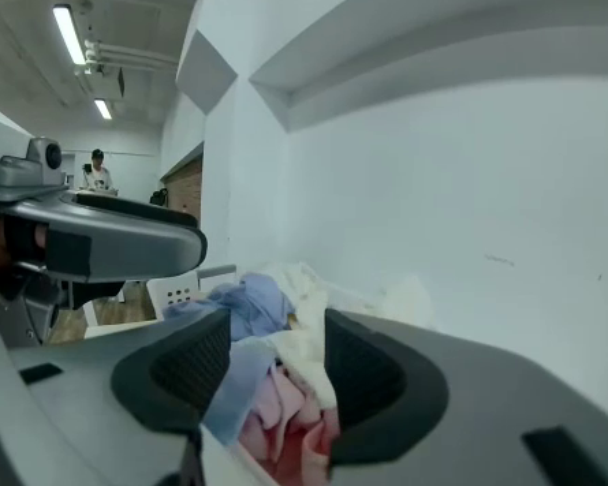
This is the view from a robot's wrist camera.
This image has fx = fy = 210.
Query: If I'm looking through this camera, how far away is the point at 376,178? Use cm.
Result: 41
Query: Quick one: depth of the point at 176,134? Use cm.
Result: 185
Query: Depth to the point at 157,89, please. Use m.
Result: 2.47
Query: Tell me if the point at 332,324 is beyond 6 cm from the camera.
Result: Yep.
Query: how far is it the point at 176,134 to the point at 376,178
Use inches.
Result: 94
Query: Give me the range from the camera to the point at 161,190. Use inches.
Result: 148
